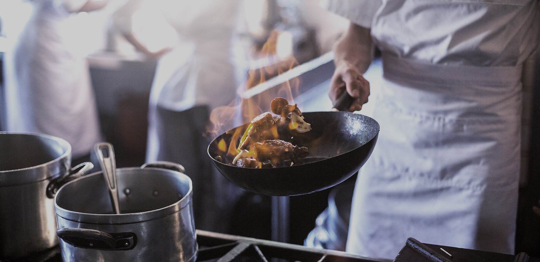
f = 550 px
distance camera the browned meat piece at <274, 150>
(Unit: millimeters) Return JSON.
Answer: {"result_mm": 972}
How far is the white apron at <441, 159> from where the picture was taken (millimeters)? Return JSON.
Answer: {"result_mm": 1365}
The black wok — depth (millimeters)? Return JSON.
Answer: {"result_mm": 891}
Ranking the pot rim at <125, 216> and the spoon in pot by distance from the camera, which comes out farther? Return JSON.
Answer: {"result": "spoon in pot"}
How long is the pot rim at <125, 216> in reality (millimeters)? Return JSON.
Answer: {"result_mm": 217}
